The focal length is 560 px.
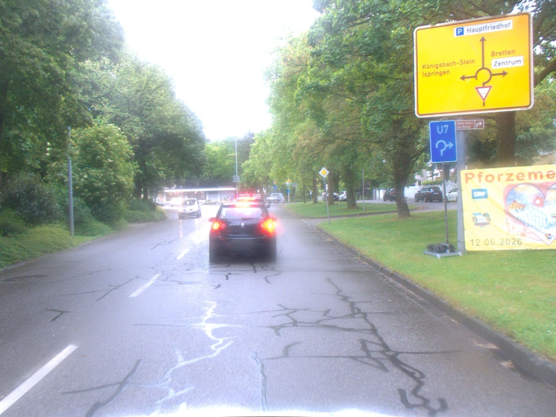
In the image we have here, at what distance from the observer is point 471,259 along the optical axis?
11.6m

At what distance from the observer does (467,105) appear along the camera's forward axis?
1287 cm

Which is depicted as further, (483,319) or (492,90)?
(492,90)

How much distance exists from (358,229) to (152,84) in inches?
910

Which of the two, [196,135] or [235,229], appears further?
[196,135]

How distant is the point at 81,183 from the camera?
91.2 feet

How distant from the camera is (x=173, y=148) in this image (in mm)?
52049

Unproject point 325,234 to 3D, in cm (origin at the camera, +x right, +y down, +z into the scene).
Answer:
(207, 109, 2488)

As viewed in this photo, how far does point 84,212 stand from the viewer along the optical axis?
27299 mm

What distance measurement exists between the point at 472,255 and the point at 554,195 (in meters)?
2.20

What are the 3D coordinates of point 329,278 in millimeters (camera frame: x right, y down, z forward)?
(1027, 1336, 11263)

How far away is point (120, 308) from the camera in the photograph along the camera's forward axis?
8059 millimetres

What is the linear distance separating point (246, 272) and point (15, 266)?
7.37 m

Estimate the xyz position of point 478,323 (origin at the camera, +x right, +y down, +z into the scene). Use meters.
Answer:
(2.46, 1.34, 6.96)

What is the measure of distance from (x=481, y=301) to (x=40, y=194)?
1951 centimetres

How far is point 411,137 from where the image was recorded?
29.4m

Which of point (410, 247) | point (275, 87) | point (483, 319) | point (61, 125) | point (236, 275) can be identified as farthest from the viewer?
point (275, 87)

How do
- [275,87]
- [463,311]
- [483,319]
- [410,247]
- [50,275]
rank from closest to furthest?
1. [483,319]
2. [463,311]
3. [50,275]
4. [410,247]
5. [275,87]

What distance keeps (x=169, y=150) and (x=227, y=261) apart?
38153 mm

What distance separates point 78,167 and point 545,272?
78.2ft

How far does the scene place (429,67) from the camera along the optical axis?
13.2 metres

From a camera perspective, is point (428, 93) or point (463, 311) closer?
point (463, 311)

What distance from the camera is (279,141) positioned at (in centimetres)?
5511
